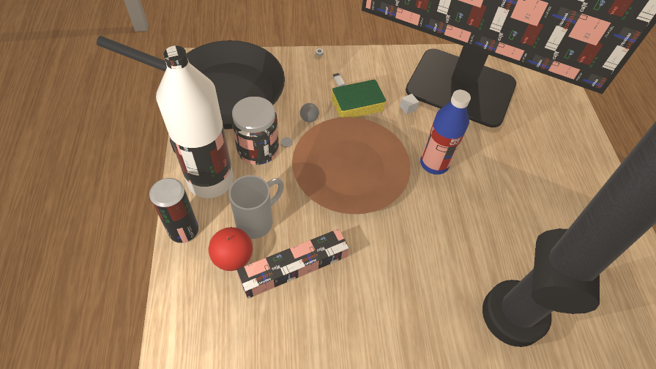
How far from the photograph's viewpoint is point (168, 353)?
0.743m

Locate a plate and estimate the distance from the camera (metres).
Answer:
[351,165], 0.947 metres

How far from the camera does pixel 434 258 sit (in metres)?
0.852

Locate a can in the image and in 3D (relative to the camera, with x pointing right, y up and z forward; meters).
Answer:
(174, 209), at (-0.238, -0.039, 0.748)

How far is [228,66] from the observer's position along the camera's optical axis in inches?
42.43

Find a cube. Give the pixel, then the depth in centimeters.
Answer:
(409, 104), 101.3 centimeters

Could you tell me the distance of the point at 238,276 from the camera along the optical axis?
0.816 metres

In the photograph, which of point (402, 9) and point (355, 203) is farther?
point (402, 9)

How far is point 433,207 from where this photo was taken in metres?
0.909

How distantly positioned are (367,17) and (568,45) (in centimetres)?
175.3

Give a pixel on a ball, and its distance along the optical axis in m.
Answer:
(309, 112), 0.976 m

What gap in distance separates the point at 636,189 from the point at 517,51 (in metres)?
0.573

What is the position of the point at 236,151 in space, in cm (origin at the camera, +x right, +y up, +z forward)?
(-18.3, 6.6, 95.8)

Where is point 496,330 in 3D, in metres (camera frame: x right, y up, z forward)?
(0.268, -0.232, 0.765)

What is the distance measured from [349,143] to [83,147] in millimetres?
1456

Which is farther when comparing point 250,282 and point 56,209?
point 56,209

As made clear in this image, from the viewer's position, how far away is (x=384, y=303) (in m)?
0.803

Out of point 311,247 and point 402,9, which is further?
point 402,9

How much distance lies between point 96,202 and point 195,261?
1.216m

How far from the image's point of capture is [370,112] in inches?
40.16

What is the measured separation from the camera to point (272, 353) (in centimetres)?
75.1
